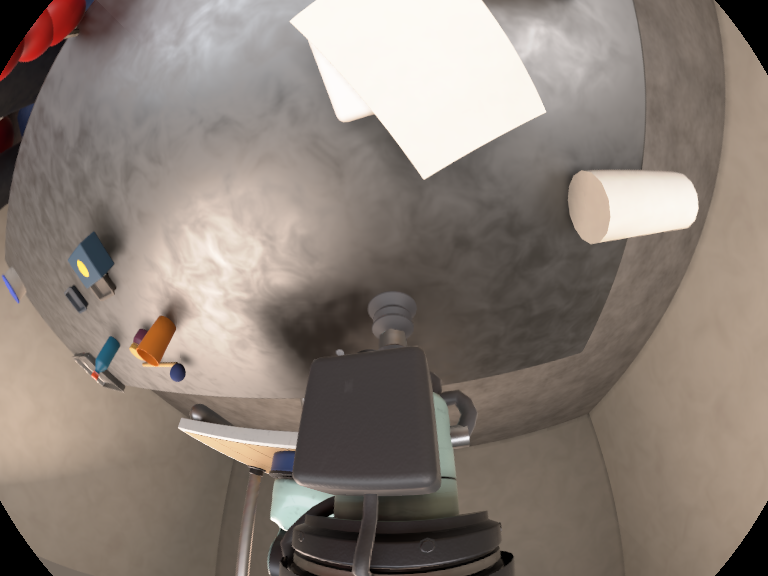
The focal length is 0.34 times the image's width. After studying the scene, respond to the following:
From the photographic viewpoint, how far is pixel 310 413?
56 millimetres

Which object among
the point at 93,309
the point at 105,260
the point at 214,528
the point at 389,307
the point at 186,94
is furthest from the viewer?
the point at 214,528

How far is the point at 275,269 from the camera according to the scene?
40.0 cm

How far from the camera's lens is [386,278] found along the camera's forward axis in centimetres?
41.1

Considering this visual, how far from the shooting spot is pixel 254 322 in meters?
0.48

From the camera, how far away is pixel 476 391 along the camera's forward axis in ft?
7.22

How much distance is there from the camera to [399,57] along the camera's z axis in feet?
0.58

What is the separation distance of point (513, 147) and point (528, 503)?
446.5cm

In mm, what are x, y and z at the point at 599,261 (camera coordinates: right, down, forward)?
(404, -50, 379)

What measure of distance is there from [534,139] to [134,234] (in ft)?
2.23

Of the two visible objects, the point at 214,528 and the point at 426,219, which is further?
the point at 214,528

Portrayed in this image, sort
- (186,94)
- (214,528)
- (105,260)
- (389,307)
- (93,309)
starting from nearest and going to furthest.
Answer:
1. (389,307)
2. (186,94)
3. (105,260)
4. (93,309)
5. (214,528)

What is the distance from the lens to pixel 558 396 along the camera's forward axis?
248.2cm

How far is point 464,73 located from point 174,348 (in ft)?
2.83

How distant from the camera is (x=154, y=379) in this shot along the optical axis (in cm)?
74.9

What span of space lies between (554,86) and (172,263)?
667mm

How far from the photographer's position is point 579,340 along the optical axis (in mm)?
534

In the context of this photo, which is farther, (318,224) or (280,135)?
(318,224)

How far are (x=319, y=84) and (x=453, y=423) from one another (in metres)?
3.22

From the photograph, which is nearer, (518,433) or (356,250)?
(356,250)

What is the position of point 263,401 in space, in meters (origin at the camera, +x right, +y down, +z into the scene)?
(-1.278, 1.204, 2.431)

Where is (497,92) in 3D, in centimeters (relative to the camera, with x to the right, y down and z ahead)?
(11.1, -19.1, 19.2)

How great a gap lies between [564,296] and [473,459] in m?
4.08
